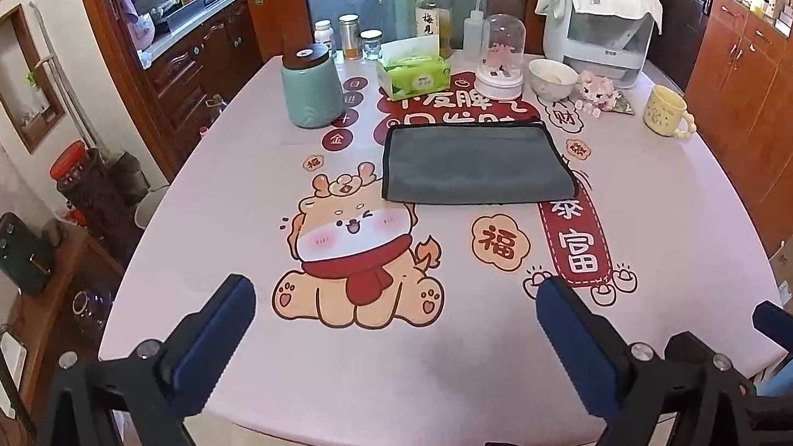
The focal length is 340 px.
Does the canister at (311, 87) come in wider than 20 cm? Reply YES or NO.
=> NO.
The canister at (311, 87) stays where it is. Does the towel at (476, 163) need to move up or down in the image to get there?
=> Up.
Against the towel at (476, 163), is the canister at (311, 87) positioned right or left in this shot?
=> Left.
